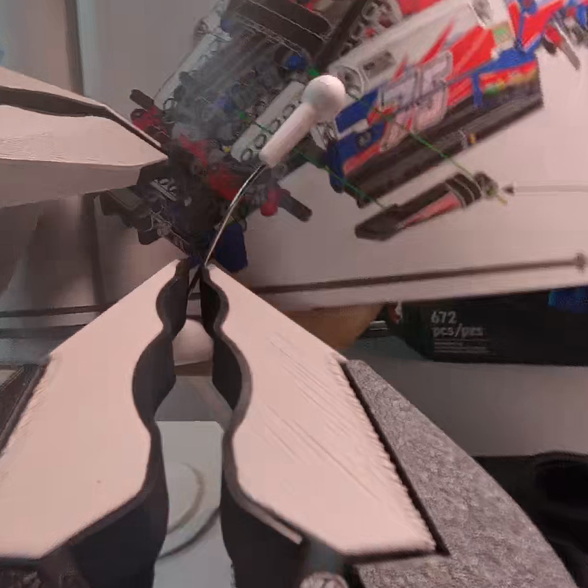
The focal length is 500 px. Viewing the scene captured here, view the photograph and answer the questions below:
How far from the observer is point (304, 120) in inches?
5.51

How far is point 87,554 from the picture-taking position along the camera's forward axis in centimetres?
5.9

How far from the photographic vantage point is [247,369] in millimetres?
95

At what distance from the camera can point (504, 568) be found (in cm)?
6.7

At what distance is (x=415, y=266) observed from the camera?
5.81 inches

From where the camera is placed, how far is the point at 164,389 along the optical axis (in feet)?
0.336

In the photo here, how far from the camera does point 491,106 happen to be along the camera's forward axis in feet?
0.501

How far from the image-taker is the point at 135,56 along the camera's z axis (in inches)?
6.05
